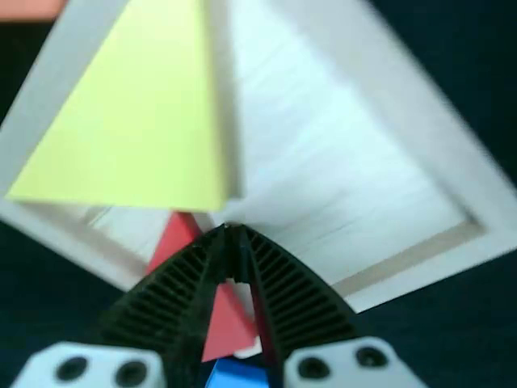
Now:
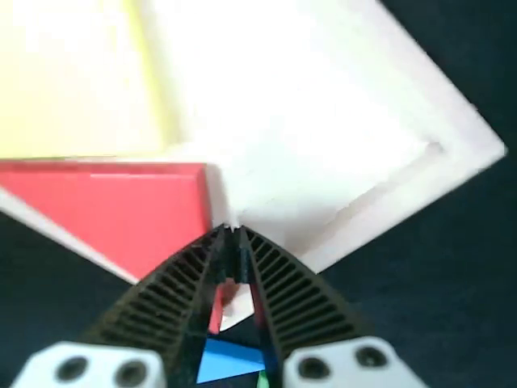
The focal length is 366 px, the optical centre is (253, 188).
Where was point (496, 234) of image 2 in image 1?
out of view
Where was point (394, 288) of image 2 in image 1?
[413, 331]
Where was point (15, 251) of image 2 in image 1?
[45, 275]
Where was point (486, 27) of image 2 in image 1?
out of view
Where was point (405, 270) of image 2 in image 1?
[426, 317]
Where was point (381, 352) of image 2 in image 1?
on the gripper
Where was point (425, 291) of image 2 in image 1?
[442, 335]
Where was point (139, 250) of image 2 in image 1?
hidden
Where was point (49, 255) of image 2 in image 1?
[79, 281]
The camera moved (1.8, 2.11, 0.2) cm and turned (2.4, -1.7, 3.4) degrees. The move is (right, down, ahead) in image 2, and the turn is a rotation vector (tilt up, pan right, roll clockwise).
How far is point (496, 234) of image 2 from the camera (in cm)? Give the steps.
In image 1: out of view, so can't triangulate
Depth by eye ≈ 12.2 cm
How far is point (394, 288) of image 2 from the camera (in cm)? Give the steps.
In image 1: (413, 331)
Lens distortion: small
With the camera's turn undone = (413, 331) rotated by (-2.4, 1.7, -3.4) degrees = (438, 341)
Disparity in y = 341 - 288 = 53 px
Pixels from centre = 341 - 188 = 153 px
Depth = (focal length * move down - pixels from centre * move ahead) / disparity = (366 * 2.11 - 153 * 0.2) / 53 = (772.26 - 30.6) / 53 = 741.66 / 53 = 14.0 cm
